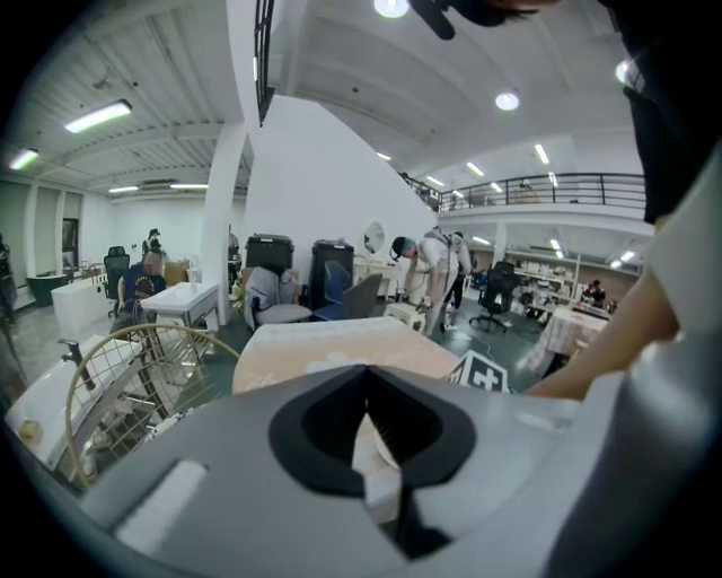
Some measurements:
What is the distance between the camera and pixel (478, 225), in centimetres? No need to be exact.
The camera is 458cm from pixel (478, 225).
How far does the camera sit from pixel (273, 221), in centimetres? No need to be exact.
Somewhere near 239cm.
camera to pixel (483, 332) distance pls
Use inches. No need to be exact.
Somewhere near 94in.
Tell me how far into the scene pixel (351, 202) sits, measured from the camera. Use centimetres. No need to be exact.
Close to 292cm.
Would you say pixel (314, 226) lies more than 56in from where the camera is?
yes
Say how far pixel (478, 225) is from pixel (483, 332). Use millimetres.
About 3811mm, straight-line.
